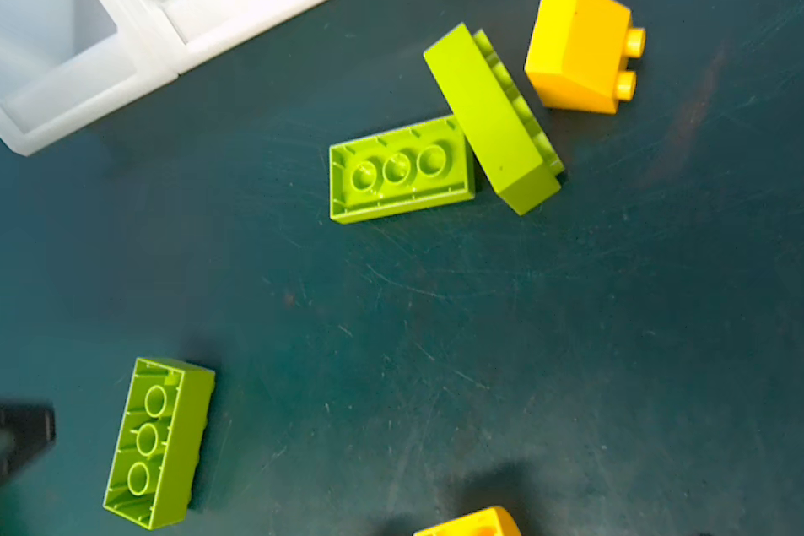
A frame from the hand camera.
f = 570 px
Q1. From this view, does the green brick at pixel (167, 403) appear wider than 81 mm?
A1. Nope

Q2. For a robot that picked up the green brick at pixel (167, 403), which way would it carry it to reach the larger yellow lego at pixel (584, 41), left or right in the frame?
A2. Right

Q3. Which direction on screen, down or up, brings the larger yellow lego at pixel (584, 41) to the green brick at pixel (167, 403)?
A3. Down

